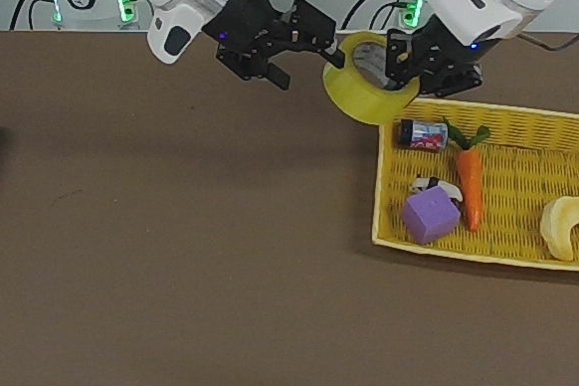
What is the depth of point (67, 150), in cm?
107.1
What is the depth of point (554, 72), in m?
1.185
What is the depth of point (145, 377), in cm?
84.0
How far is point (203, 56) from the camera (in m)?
1.210
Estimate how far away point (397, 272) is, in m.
0.942
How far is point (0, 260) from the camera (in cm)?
94.4
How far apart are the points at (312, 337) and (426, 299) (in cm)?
18.3
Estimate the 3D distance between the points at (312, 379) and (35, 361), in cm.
38.9
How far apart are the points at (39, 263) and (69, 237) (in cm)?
5.9
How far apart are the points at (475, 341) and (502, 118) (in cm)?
38.8
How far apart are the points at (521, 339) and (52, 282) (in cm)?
69.7
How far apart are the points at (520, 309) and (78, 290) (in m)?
0.660
